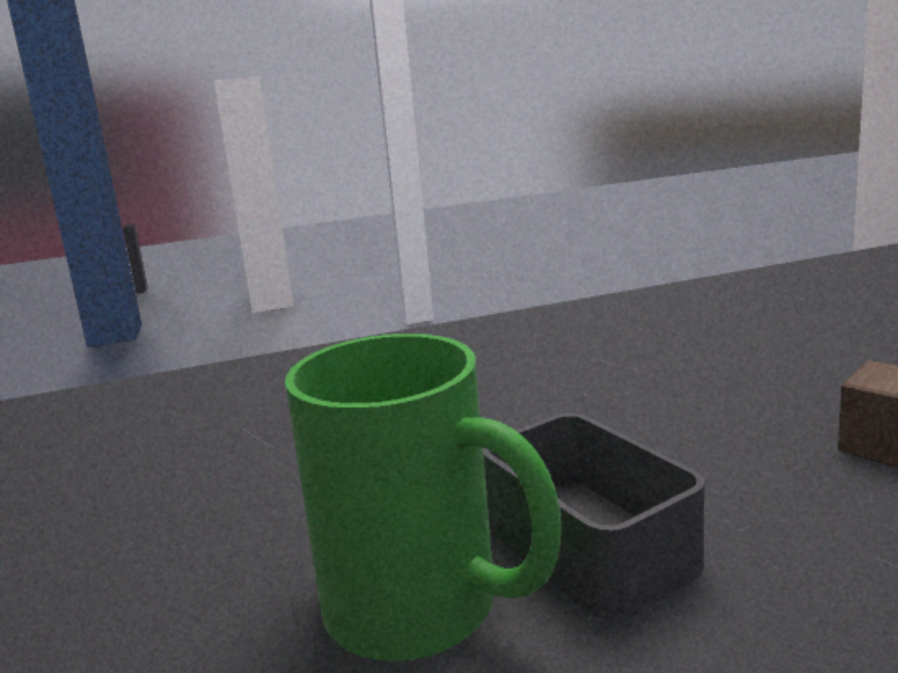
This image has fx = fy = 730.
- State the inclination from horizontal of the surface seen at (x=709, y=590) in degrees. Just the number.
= 0
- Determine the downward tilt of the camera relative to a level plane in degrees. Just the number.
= 20
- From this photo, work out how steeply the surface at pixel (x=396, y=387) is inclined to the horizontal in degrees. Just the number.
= 90
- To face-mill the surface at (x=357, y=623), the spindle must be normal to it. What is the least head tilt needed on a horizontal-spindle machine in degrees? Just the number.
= 0
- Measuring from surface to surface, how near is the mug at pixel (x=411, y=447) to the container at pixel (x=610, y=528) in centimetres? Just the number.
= 1.5
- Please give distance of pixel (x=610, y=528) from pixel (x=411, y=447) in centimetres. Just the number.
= 8.1
